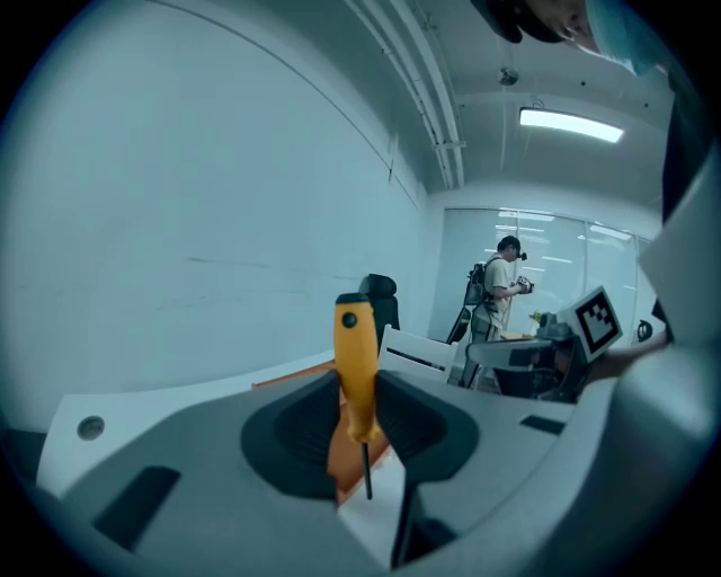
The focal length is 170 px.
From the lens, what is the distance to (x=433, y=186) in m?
2.384

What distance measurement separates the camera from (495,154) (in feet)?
5.990

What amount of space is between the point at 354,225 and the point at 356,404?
1.118m

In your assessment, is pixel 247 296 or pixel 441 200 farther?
pixel 441 200

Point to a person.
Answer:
(495, 298)

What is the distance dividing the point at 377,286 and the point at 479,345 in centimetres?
110.8

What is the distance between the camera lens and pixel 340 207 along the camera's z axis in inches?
38.33

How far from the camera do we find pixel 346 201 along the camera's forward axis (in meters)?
1.003

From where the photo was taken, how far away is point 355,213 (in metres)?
1.092

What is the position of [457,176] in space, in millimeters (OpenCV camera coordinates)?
(1392, -1598, 1950)

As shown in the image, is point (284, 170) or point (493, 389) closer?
point (284, 170)

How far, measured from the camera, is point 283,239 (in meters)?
0.714

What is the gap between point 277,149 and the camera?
1.930 ft

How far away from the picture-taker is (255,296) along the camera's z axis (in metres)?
0.643

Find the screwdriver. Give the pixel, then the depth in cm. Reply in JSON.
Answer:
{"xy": [355, 371], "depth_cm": 9.8}

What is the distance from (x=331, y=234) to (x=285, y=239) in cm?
30.1

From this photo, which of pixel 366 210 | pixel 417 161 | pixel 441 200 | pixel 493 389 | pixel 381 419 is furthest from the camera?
pixel 441 200

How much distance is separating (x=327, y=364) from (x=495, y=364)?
392 millimetres

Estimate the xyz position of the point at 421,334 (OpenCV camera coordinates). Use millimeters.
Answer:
(940, 679, 2433)
